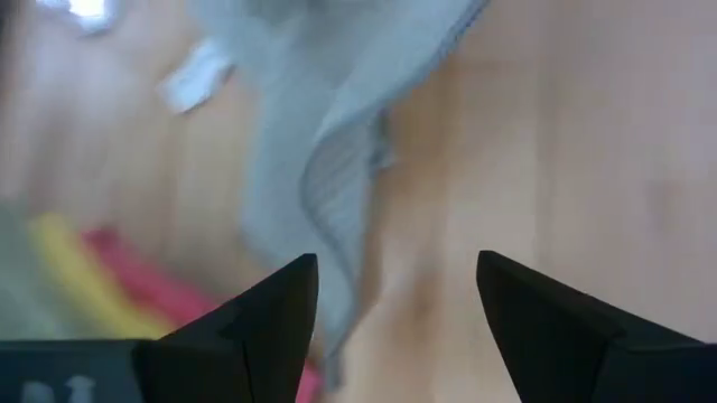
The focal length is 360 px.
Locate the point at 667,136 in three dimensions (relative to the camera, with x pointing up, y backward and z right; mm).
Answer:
(30, -153, 131)

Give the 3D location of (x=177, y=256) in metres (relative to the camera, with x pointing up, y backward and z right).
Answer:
(-0.032, -0.228, -0.116)

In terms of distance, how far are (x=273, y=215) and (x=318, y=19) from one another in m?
0.12

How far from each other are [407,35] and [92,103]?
24.9 centimetres

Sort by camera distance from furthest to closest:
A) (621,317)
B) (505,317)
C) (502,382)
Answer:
(502,382)
(505,317)
(621,317)

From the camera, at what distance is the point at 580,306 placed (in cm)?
6.9

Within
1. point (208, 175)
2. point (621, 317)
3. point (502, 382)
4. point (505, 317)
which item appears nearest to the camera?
point (621, 317)

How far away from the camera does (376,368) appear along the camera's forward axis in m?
0.18

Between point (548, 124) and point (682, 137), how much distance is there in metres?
0.05

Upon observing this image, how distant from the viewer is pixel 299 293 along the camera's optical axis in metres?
0.09

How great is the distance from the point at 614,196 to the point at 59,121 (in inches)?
15.01

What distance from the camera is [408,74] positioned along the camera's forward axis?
0.19 metres

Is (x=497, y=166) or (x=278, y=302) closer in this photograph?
(x=278, y=302)

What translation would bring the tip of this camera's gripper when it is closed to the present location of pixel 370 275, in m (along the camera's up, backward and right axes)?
(-0.017, -0.076, -0.006)

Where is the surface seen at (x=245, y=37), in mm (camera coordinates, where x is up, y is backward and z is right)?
(109, -234, -75)

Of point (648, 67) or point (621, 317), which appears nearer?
point (621, 317)

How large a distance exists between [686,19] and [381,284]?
18.2 centimetres

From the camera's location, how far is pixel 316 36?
213 mm

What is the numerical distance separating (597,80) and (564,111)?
0.02m

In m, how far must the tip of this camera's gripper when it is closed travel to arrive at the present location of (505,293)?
0.03

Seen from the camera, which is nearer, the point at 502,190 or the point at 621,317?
the point at 621,317

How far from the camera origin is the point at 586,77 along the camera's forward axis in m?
0.17

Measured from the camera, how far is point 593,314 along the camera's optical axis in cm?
6.6

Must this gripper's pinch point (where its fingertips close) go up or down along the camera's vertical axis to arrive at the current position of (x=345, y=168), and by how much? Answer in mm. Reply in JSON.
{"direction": "up", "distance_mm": 39}

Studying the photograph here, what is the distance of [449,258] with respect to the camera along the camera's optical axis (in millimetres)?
175

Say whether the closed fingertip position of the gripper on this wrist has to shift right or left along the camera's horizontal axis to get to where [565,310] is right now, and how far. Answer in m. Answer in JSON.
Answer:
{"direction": "right", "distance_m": 0.028}

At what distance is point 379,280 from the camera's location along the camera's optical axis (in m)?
0.18
